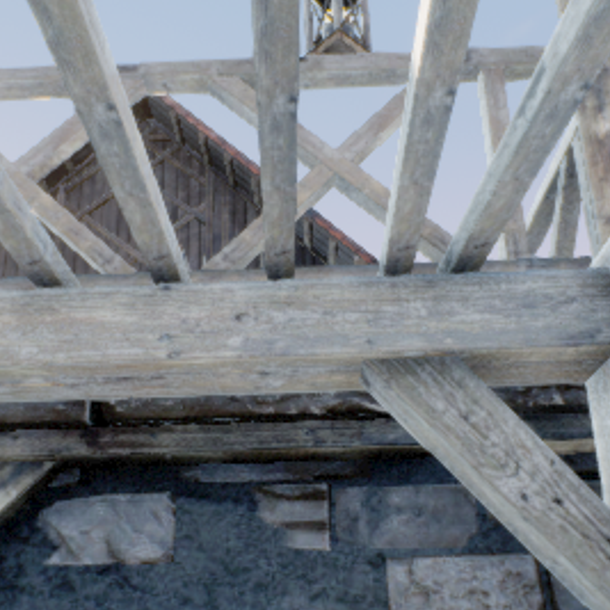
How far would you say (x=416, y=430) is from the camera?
1716mm

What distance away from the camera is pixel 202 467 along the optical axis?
2469 mm

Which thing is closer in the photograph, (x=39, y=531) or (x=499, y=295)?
(x=499, y=295)

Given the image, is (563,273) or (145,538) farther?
(145,538)

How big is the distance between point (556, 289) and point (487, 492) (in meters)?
0.50

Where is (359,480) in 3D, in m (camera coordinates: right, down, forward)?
(0.19, 0.61, 2.43)

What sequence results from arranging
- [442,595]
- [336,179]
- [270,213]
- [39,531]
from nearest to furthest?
[270,213] < [442,595] < [39,531] < [336,179]

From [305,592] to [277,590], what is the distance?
87 millimetres

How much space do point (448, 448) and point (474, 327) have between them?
282 millimetres

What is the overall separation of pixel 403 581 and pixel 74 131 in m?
2.11

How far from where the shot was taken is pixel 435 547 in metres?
2.29

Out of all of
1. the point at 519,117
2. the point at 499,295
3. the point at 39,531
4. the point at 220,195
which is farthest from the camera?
the point at 220,195

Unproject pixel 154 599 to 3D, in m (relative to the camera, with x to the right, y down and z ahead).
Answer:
(-0.48, 0.94, 2.20)

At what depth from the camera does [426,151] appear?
134 centimetres

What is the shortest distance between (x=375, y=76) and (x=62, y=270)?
1.79 metres

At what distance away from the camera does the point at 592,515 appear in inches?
60.0

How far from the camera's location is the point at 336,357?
1676 mm

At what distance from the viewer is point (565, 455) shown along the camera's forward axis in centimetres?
247

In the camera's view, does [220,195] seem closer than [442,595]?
No

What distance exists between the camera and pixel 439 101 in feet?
4.03

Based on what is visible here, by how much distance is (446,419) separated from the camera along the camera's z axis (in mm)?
1625

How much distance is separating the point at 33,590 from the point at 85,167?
8.50 m

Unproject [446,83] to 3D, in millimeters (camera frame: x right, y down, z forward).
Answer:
(218, -333, 1193)
